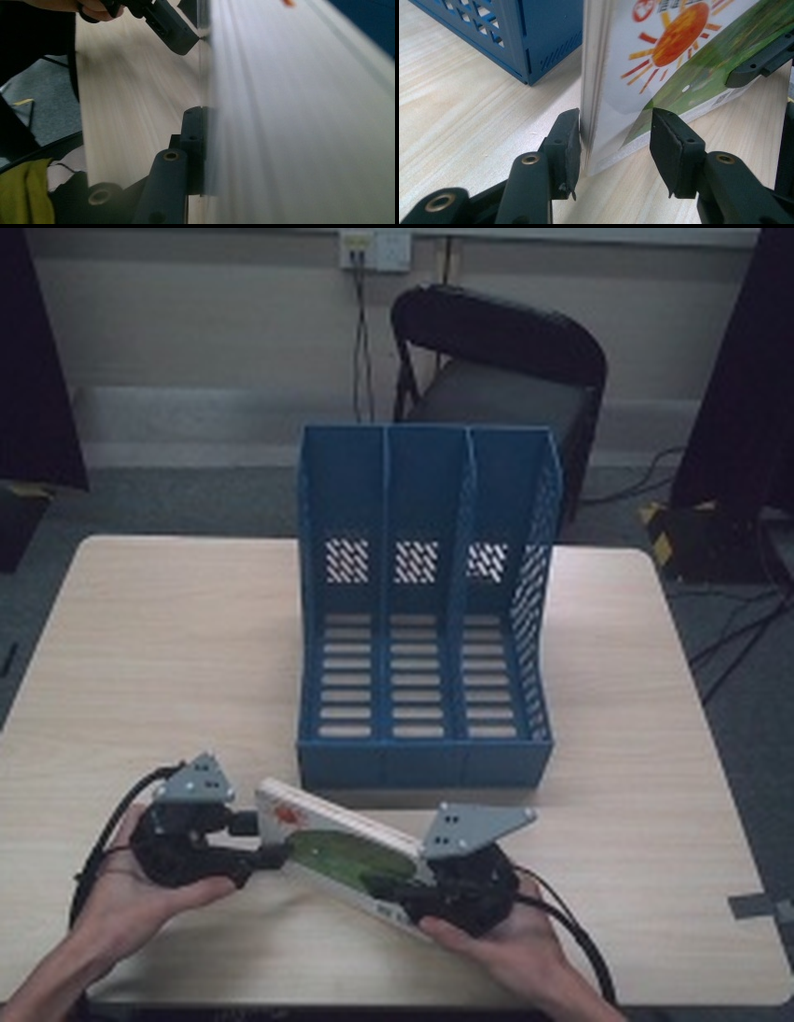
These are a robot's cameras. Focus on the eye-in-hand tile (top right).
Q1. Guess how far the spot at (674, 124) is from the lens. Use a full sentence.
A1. In camera coordinates, the spot at (674, 124) has a depth of 8.1 cm.

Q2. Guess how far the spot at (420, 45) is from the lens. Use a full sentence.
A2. In camera coordinates, the spot at (420, 45) has a depth of 17.1 cm.

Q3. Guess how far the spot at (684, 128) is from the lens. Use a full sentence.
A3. In camera coordinates, the spot at (684, 128) has a depth of 7.8 cm.

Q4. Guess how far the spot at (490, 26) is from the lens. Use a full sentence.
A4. In camera coordinates, the spot at (490, 26) has a depth of 14.2 cm.

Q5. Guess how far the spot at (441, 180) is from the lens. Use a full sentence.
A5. In camera coordinates, the spot at (441, 180) has a depth of 12.5 cm.

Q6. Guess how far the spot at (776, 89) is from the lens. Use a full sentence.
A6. In camera coordinates, the spot at (776, 89) has a depth of 23.1 cm.

